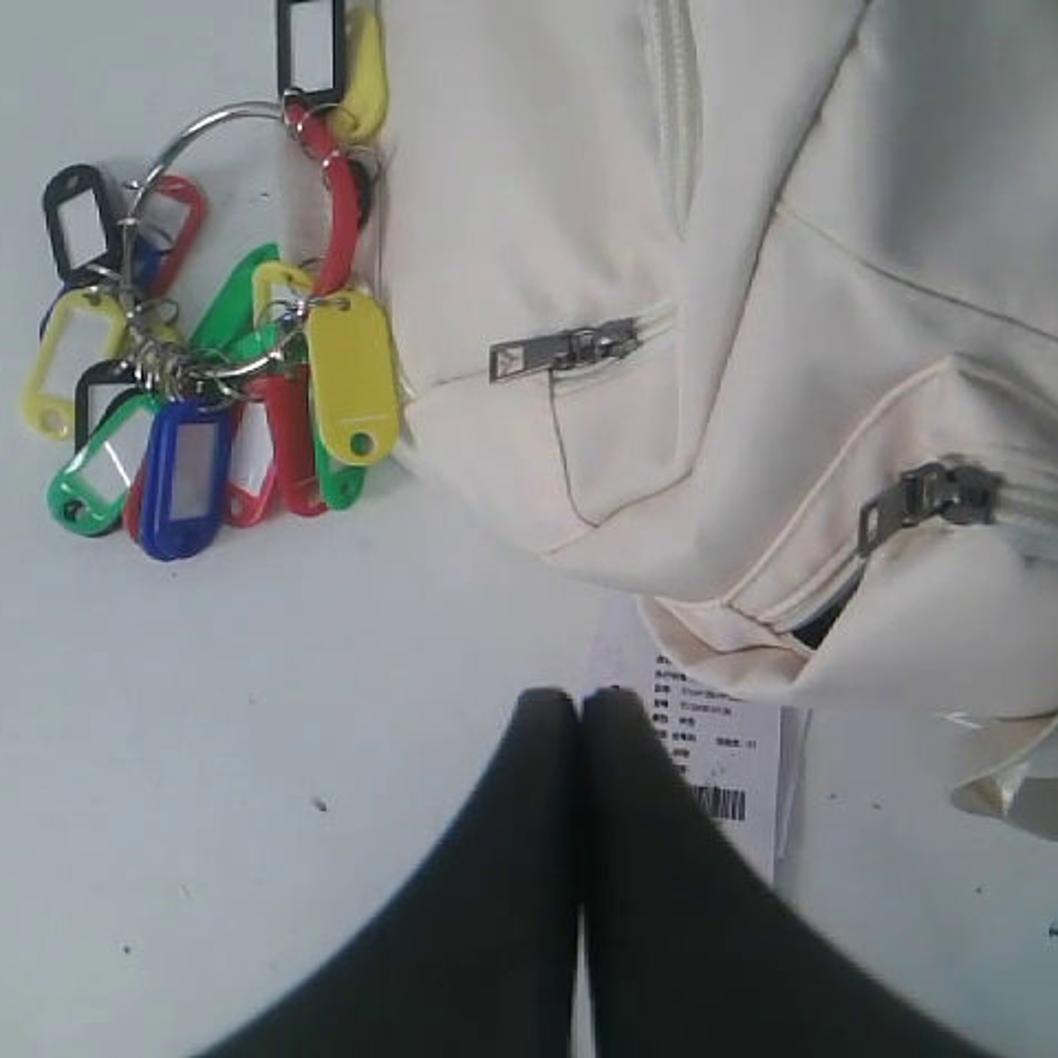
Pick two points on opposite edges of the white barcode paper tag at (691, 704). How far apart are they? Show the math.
True span ~ 7.4 cm
Endpoints: (604, 610), (779, 800)
Apparent span = sqrt((779 - 604)**2 + (800 - 610)**2) = 258 px
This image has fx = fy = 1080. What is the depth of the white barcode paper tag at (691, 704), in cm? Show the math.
Distance from the camera = focal length * true span / apparent span = 1080 * 7.4 / 258 = 31.0 cm
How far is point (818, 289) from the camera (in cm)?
17.7
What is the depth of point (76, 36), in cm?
37.4
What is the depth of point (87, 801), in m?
0.307
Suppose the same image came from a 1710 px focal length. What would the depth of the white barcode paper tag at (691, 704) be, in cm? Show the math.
Distance from the camera = focal length * true span / apparent span = 1710 * 7.4 / 258 = 49.0 cm
